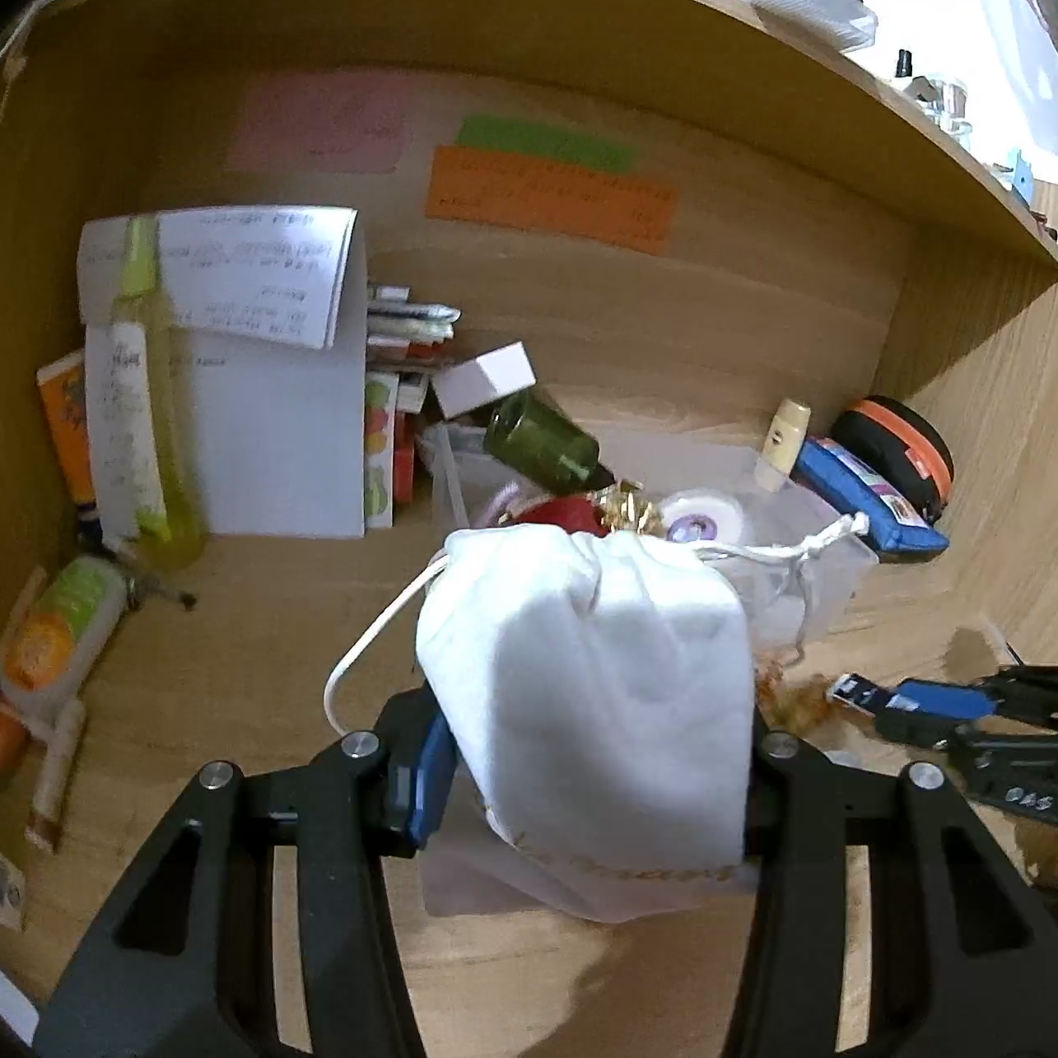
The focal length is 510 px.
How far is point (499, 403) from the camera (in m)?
0.365
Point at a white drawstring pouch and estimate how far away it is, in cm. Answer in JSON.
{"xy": [588, 669], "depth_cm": 7.3}
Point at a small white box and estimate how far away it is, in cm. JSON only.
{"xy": [501, 372], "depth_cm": 35.2}
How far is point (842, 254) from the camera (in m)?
0.432
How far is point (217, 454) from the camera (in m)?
0.269
